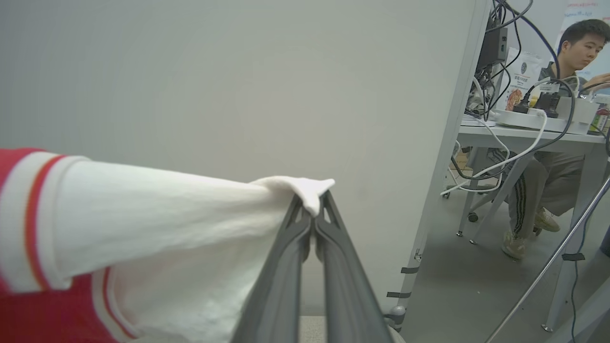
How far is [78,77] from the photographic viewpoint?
48.8 cm

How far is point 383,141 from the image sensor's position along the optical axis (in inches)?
20.14

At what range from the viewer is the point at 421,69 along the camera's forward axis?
1.509 ft

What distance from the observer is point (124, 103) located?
50.6 centimetres

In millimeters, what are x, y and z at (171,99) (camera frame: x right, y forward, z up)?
(-284, 499, 153)

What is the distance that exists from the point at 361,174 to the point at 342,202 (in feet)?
0.272

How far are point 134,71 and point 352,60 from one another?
451mm

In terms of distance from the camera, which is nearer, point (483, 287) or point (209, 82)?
point (209, 82)

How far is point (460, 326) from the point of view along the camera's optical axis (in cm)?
97.9

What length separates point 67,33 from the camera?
455 millimetres

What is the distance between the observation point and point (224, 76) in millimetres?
480

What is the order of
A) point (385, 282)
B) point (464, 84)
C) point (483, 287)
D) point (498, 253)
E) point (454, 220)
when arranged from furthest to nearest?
1. point (454, 220)
2. point (498, 253)
3. point (483, 287)
4. point (385, 282)
5. point (464, 84)

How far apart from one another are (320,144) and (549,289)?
1.388 m

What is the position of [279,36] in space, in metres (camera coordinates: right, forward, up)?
(-0.047, 0.451, 0.259)

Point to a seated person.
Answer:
(538, 190)

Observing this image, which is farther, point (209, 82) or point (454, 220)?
point (454, 220)

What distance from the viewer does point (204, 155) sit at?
542 millimetres

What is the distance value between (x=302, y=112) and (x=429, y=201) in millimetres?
364
